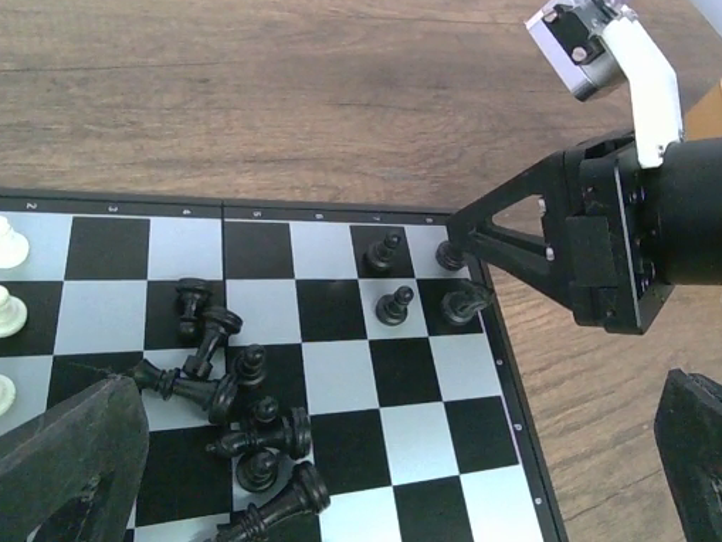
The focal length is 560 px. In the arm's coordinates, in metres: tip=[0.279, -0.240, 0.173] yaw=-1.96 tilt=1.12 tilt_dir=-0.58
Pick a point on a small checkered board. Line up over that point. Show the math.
Small checkered board: at (426, 454)
Going straight down, the gripper lands at: (265, 520)
Offset right in the image ≈ 0.067 m
Offset up in the image ≈ 0.031 m
Image right, in the arm's axes = (cos(yaw), sin(yaw)) = (cos(-1.96), sin(-1.96)) = (-0.379, -0.925)
Image up, in the arm's axes = (-sin(yaw), cos(yaw)) = (0.925, -0.379)
Move = offset right × image right + offset up × image up = 0.067 × (-0.379, -0.925) + 0.031 × (0.925, -0.379) = (0.003, -0.074) m
Target = tip + move = (0.279, -0.240) + (0.003, -0.074) = (0.282, -0.314) m
Length of the move = √(0.003² + (-0.074)²) = 0.074 m
Lined up before moving (within 0.02 m)? 0.074 ≥ 0.02, so no
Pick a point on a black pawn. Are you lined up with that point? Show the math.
Black pawn: at (220, 322)
Going straight down, the gripper lands at: (265, 520)
Offset right in the image ≈ -0.028 m
Offset up in the image ≈ 0.069 m
Image right, in the arm's axes = (cos(yaw), sin(yaw)) = (cos(-1.96), sin(-1.96)) = (-0.379, -0.925)
Image up, in the arm's axes = (-sin(yaw), cos(yaw)) = (0.925, -0.379)
Move = offset right × image right + offset up × image up = -0.028 × (-0.379, -0.925) + 0.069 × (0.925, -0.379) = (0.074, 0.000) m
Target = tip + move = (0.279, -0.240) + (0.074, 0.000) = (0.353, -0.240) m
Length of the move = √(0.074² + 0.000²) = 0.074 m
Lined up (within 0.02 m)? 0.074 ≥ 0.02, so no
